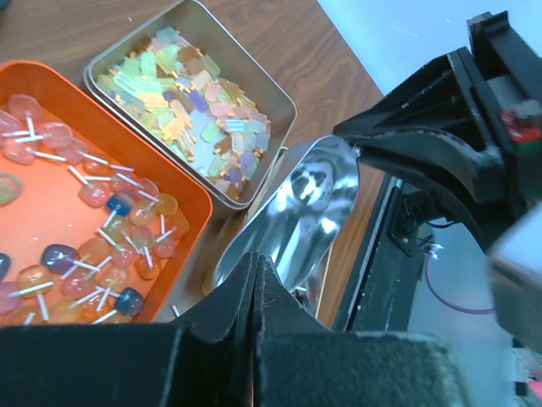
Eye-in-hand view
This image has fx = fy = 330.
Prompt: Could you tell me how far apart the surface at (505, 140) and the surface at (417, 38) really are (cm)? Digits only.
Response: 71.7

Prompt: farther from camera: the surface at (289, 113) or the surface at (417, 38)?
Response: surface at (417, 38)

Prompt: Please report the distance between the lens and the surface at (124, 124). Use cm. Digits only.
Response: 27.8

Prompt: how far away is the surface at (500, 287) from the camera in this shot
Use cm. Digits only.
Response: 8.9

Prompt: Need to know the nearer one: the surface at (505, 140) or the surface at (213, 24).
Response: surface at (505, 140)

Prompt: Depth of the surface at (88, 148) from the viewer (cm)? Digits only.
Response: 29.6

